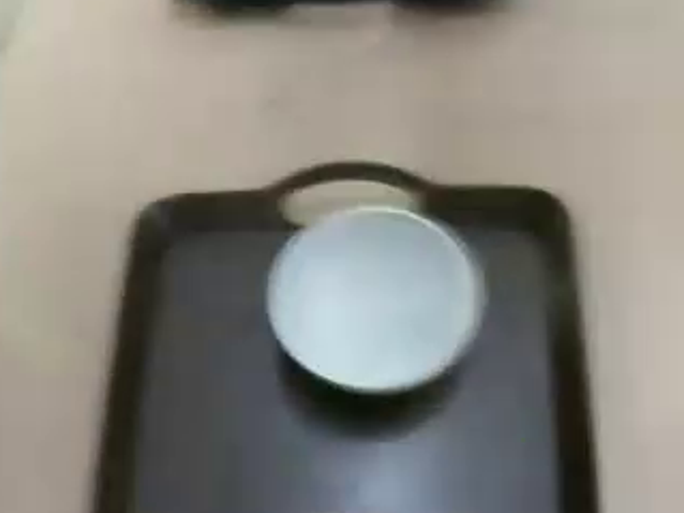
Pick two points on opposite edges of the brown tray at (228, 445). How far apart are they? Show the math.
Physical size: about 28.7 cm
Edge pixels: (96, 489), (596, 509)
Size in pixels = sqrt((596 - 96)^2 + (509 - 489)^2) = 500 px
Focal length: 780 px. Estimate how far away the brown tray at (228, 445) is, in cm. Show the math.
Distance = focal length * physical size / size in pixels = 780 * 28.7 / 500 = 44.8 cm
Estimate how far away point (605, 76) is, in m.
0.544
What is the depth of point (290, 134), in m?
0.551
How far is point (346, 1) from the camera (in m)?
0.598
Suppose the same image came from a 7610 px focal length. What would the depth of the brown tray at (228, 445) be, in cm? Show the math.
Distance = focal length * physical size / size in pixels = 7610 * 28.7 / 500 = 436.8 cm
